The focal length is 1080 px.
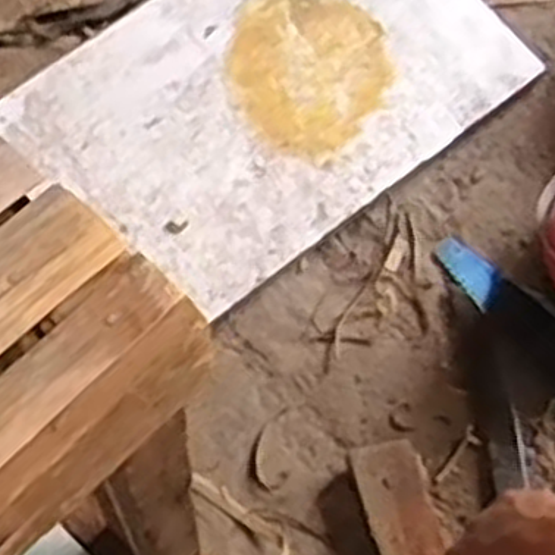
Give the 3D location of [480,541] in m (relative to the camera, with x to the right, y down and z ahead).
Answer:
(0.095, 0.123, 0.501)

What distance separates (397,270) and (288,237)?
10.8 centimetres

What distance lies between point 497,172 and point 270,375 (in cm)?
30.1

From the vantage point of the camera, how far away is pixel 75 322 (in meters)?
0.376

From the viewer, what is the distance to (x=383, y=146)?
1027 mm

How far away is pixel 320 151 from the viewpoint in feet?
3.327

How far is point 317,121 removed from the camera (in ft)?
3.369

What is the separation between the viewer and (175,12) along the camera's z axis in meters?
1.061

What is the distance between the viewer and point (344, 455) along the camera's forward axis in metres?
0.915

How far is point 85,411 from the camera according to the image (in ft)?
1.216

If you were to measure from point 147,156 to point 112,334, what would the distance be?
2.104 ft

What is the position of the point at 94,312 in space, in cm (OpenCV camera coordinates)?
(-6.4, 1.2, 37.9)

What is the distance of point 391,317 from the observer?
0.978 meters

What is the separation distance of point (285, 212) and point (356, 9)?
23.4cm

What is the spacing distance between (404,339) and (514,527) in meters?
0.494

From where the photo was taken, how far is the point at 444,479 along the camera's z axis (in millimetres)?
911

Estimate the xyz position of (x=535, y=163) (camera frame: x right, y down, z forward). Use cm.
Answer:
(25.0, -11.0, 105.0)
